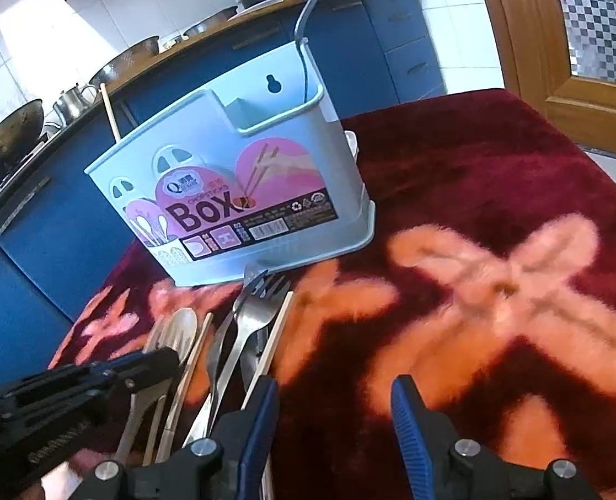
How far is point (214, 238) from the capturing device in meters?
0.24

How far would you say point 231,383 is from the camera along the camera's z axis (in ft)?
0.57

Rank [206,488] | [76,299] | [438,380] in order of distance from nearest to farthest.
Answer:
1. [206,488]
2. [438,380]
3. [76,299]

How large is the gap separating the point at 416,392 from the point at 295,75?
20.8 cm

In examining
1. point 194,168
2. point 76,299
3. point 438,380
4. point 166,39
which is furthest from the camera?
point 166,39

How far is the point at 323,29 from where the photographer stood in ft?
2.86

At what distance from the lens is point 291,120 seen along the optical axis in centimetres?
18.2

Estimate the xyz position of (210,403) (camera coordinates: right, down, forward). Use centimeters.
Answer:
(-5.4, 8.0, 16.2)

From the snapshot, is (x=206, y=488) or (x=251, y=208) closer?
(x=206, y=488)

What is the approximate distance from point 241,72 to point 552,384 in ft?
0.86

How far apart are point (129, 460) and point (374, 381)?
15.8cm

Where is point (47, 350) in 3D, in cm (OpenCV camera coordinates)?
(-58.7, 19.4, 56.5)

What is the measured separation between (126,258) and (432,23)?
1478 mm

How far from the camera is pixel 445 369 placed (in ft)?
0.43

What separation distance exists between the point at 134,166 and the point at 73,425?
0.17 meters

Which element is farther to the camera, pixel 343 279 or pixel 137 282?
pixel 137 282

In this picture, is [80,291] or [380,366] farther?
[80,291]

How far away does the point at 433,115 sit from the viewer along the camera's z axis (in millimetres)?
363

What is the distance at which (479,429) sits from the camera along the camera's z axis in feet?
0.34

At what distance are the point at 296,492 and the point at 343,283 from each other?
0.405ft

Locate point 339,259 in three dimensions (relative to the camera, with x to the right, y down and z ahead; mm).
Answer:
(22, 7, 231)

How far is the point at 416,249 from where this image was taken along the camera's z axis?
20.6cm

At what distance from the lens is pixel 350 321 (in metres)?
0.18
